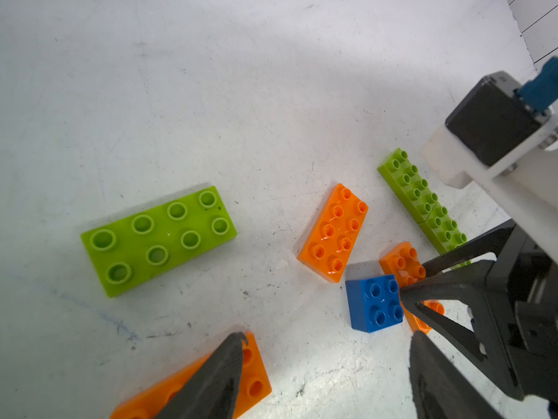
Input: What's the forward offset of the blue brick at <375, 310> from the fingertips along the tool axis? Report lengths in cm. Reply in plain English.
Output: Moving straight along its axis, the tool tip reaches the level of the blue brick at <375, 310> after 5 centimetres.
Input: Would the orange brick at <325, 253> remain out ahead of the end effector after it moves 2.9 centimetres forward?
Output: yes
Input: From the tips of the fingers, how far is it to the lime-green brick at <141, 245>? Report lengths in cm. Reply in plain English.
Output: The lime-green brick at <141, 245> sits 9 centimetres from the gripper's fingertips.
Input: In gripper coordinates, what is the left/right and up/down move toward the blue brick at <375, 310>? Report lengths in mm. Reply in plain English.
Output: The in-plane displacement from the gripper axis to the blue brick at <375, 310> amounts to 42 millimetres right and 44 millimetres down.
